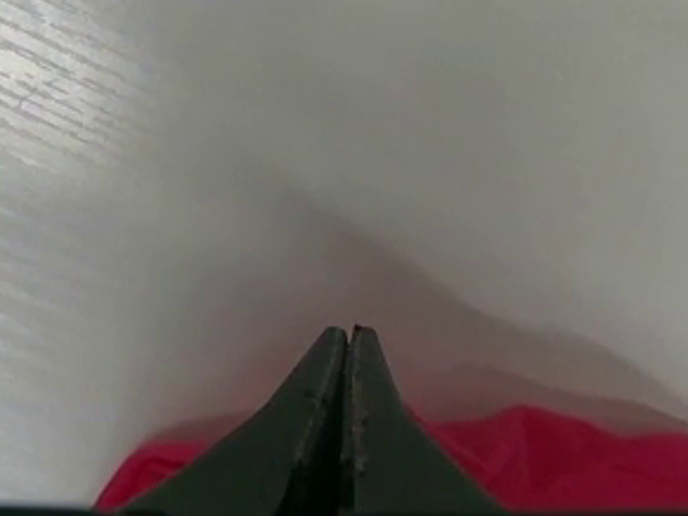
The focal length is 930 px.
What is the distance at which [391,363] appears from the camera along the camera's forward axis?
190 mm

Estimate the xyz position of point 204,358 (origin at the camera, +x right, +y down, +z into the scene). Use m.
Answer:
(-0.027, 0.020, 0.183)

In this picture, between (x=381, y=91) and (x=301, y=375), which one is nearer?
(x=301, y=375)

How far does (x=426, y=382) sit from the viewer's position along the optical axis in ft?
0.629

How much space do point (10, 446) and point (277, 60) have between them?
0.293 ft

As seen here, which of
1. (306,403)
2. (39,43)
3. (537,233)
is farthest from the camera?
(537,233)

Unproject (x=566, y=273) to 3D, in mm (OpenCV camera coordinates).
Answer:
(46, 3, 192)

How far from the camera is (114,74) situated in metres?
0.170

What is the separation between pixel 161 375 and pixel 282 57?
6.5cm

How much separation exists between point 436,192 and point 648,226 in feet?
0.154

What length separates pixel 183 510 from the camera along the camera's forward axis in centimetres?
7.9

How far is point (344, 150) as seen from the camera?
179 millimetres

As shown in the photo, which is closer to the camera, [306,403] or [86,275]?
[306,403]

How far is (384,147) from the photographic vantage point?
0.180 m

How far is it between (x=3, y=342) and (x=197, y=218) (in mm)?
43

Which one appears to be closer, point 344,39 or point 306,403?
point 306,403

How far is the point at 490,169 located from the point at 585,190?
2.1 centimetres

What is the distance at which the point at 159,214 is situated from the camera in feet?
0.578

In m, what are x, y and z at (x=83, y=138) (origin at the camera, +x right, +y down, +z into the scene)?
(-0.047, -0.022, 0.171)

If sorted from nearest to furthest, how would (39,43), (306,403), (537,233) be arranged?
(306,403)
(39,43)
(537,233)

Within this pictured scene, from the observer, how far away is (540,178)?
0.613 feet

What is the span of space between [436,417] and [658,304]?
0.176 feet

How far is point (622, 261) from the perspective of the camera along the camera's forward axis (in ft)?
0.634
